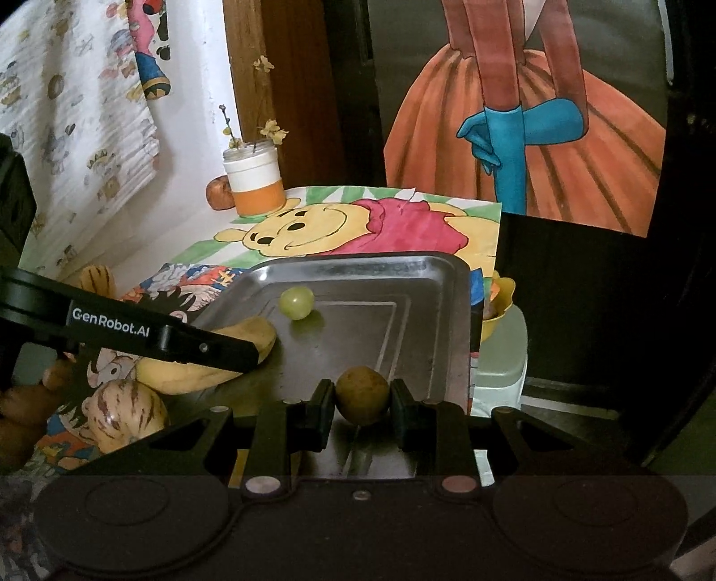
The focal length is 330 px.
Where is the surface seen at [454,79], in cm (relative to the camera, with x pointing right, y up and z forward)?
(17.7, 43.3, 50.9)

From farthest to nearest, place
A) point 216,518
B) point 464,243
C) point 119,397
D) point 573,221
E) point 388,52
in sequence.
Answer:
point 573,221, point 388,52, point 464,243, point 119,397, point 216,518

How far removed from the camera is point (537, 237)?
24.81 inches

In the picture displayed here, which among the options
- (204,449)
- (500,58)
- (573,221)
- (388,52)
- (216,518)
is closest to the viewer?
(216,518)

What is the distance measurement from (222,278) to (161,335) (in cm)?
21.3

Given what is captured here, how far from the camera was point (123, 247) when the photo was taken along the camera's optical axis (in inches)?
16.59

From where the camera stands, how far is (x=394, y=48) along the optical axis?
0.51 m

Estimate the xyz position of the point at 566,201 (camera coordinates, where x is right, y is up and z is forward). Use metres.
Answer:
(0.411, 0.214, 0.556)

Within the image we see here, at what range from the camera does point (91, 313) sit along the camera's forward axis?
0.10 metres

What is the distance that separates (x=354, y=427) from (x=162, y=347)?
0.325ft

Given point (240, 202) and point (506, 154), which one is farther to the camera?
point (506, 154)

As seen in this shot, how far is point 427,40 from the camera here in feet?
1.57

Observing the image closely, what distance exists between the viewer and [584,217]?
556 millimetres

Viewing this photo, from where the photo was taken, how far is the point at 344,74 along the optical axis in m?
0.58

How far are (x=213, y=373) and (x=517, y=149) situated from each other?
0.63 m

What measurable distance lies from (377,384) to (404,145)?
62.9cm

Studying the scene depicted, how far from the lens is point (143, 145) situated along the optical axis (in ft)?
1.25

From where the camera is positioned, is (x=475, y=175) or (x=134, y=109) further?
(x=475, y=175)

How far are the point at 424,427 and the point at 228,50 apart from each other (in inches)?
25.06

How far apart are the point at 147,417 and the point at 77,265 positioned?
0.38 meters

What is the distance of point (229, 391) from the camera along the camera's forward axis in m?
0.20

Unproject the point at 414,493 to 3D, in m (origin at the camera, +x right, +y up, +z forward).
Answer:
(0.009, -0.033, 0.053)
